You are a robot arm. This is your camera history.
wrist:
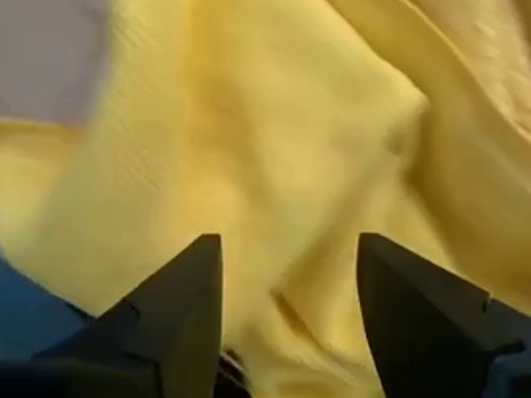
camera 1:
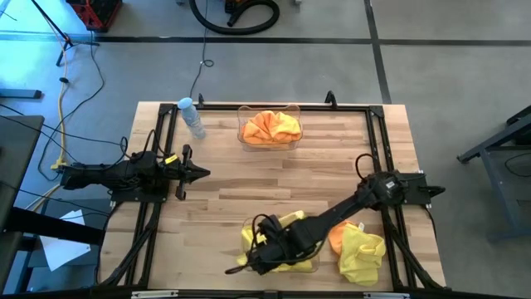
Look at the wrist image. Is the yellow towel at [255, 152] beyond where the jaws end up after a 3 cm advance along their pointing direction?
Yes

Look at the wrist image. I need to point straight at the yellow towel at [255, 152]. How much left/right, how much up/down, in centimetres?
0.7 cm to the left / 0.5 cm up

